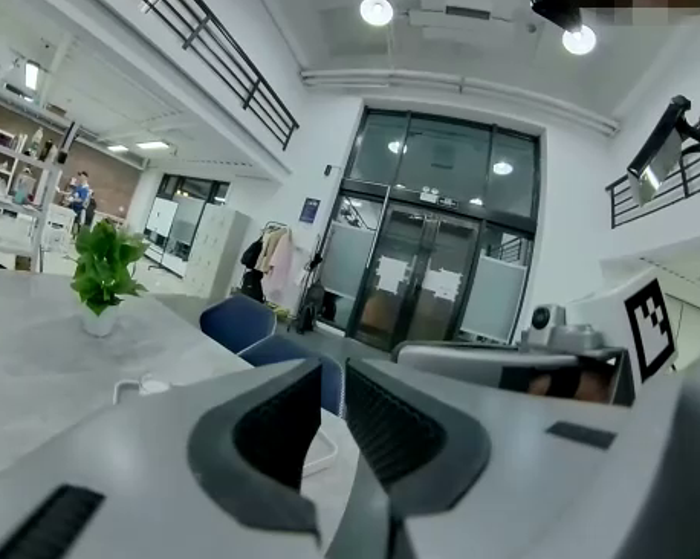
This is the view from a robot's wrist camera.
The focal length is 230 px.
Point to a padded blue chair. (245, 321)
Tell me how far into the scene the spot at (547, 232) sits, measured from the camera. 2.97m
